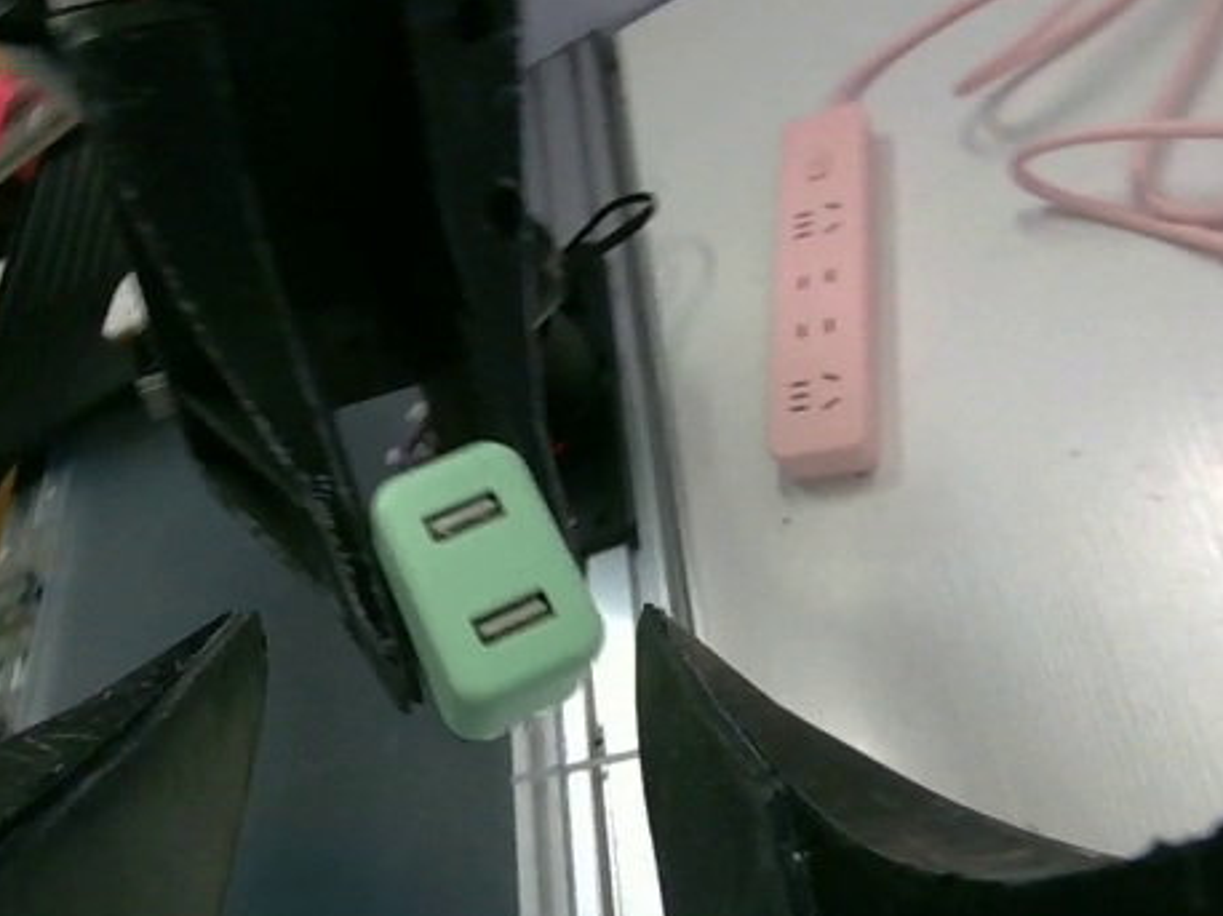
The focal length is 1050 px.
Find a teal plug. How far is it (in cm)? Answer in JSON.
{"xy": [490, 586], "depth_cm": 16.2}
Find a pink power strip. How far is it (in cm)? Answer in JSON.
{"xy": [826, 279], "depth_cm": 49.0}
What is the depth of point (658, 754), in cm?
12.1
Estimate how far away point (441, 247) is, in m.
0.189
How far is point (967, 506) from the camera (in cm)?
43.2
